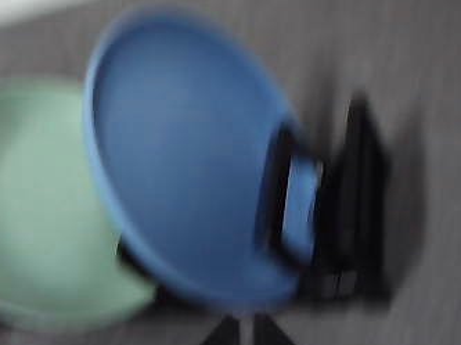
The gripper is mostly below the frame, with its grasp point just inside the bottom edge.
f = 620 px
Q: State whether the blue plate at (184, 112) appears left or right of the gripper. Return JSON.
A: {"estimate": "left"}
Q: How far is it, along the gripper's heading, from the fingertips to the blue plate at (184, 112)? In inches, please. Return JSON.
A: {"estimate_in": 11.7}
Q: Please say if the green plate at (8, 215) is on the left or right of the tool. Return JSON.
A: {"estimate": "left"}
